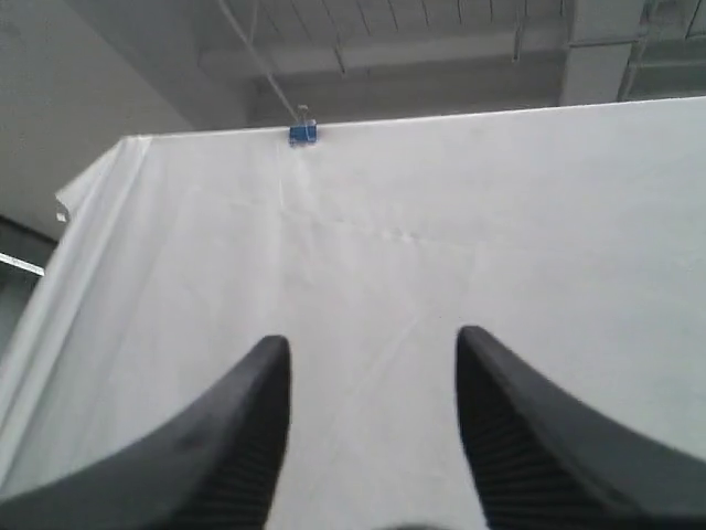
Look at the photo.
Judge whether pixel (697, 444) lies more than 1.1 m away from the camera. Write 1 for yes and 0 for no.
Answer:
0
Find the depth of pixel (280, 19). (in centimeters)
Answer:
The distance between the lens and pixel (280, 19) is 262.2 cm.
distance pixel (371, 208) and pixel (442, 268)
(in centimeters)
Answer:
The distance from pixel (371, 208) to pixel (442, 268) is 15.5 cm.
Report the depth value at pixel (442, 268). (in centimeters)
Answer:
From the lens, pixel (442, 268) is about 80.8 cm away.
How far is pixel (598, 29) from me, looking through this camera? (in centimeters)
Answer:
From the viewpoint of this photo, pixel (598, 29) is 230.5 cm away.
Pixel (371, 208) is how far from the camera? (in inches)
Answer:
The distance from the camera to pixel (371, 208) is 34.3 in.
